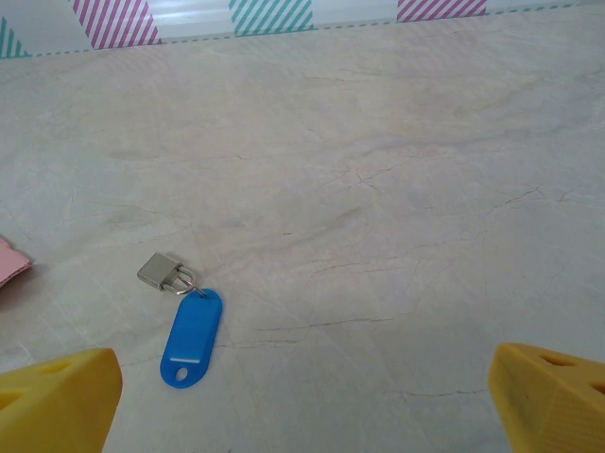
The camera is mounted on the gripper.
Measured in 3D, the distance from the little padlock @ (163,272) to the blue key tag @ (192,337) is 43 mm.
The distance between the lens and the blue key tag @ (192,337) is 173 mm.
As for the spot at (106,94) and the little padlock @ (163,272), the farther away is the spot at (106,94).
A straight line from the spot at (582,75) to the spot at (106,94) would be 395 mm long.
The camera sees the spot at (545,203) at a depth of 204 mm.
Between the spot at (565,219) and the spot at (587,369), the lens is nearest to the spot at (587,369).
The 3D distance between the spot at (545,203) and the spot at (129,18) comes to 432 mm.
